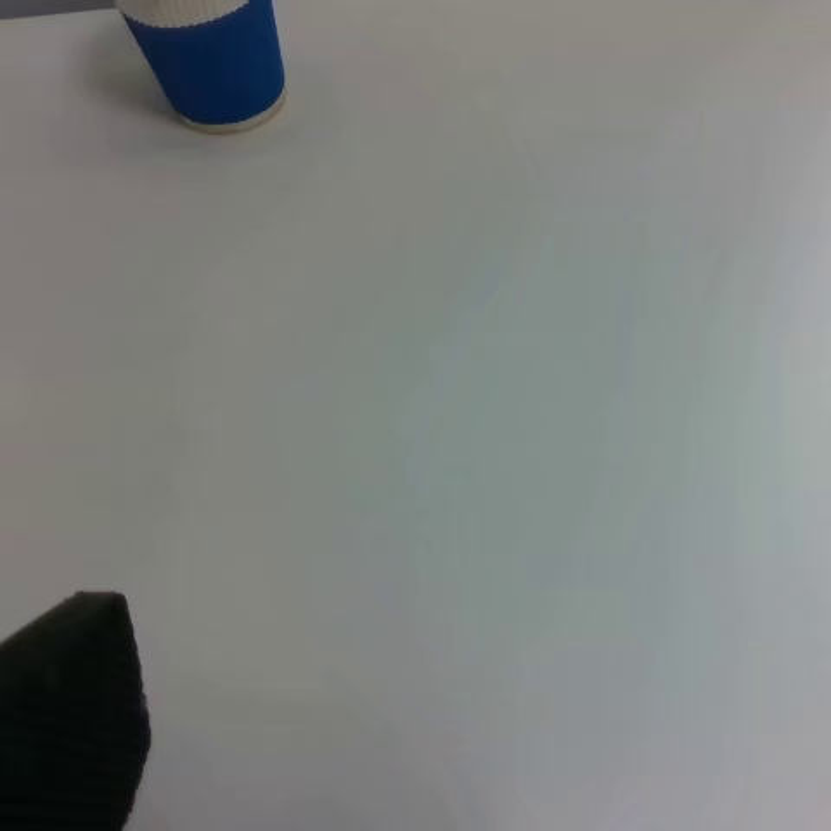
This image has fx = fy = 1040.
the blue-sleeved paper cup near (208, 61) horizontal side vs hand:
left
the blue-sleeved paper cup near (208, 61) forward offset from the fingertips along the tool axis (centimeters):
39.9
